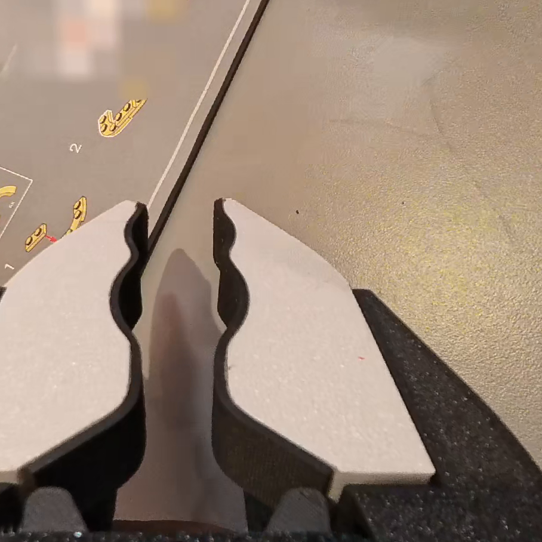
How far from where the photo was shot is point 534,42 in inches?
5.63

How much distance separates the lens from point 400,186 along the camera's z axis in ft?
0.473

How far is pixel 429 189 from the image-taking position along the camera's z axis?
0.142 m

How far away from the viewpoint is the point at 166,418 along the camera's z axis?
14.8 cm

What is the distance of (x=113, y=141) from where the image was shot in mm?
178
